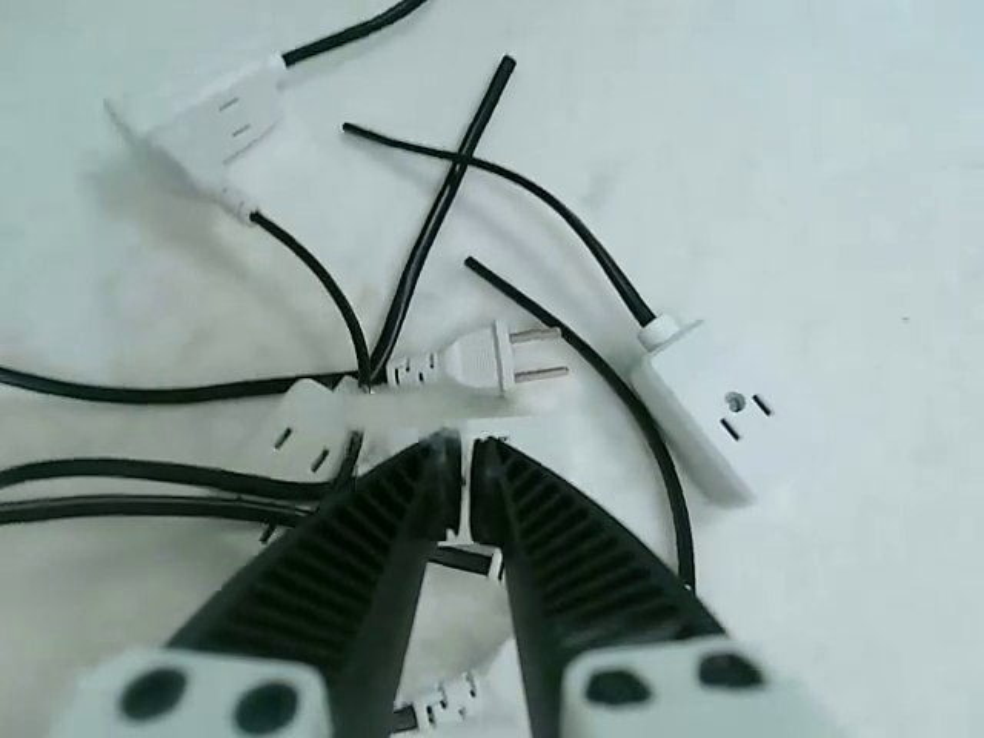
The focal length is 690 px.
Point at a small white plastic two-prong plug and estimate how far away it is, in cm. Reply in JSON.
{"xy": [477, 362], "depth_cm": 20.0}
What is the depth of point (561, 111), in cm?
24.1
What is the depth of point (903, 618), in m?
0.189
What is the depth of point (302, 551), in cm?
9.9
